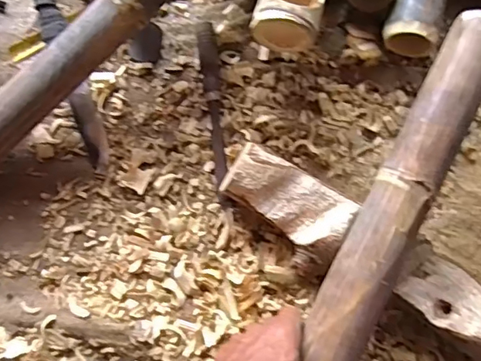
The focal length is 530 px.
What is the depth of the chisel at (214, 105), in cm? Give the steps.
Endpoints: (203, 22), (224, 178)
Physical span ≈ 19.9 cm
Span in pixels = √((224 − 203)² + (178 − 22)²) = 157 px
Depth = focal length × physical span / span in pixels = 530 × 19.9 / 157 = 67.2 cm
